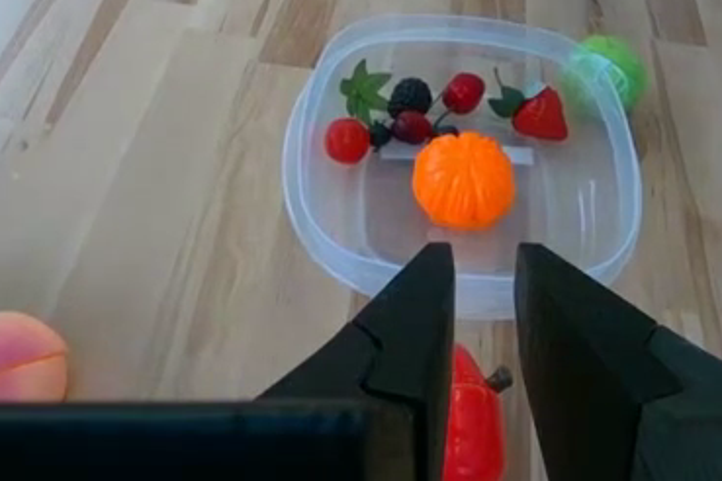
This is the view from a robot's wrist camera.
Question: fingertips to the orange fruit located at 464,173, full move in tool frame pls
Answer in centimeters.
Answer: Right: 0.2 centimeters; down: 5.4 centimeters; forward: 19.6 centimeters.

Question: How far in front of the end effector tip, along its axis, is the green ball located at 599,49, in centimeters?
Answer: Around 28.3 centimeters.

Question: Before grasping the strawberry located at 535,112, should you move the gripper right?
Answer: Yep.

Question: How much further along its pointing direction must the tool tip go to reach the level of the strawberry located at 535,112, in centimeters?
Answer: Around 25.2 centimeters.

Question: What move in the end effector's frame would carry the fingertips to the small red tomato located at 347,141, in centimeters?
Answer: Left: 6.0 centimeters; down: 4.9 centimeters; forward: 23.0 centimeters.

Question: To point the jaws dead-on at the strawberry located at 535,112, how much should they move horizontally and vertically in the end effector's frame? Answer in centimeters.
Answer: Right: 4.4 centimeters; down: 3.8 centimeters.

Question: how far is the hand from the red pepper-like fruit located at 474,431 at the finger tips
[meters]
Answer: Around 0.155 meters.

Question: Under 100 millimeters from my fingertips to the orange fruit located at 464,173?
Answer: Nope.

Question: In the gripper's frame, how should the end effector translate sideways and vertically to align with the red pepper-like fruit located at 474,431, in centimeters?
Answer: Right: 0.4 centimeters; down: 12.2 centimeters.

